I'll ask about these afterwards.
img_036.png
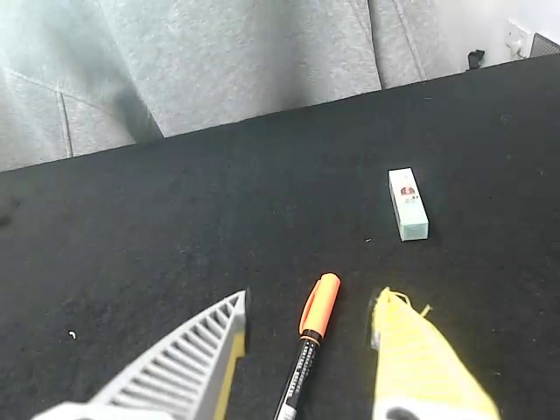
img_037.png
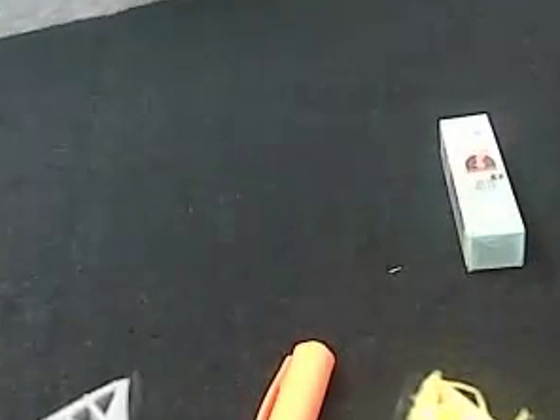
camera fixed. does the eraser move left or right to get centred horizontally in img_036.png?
left
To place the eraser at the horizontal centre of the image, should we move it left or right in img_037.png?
left
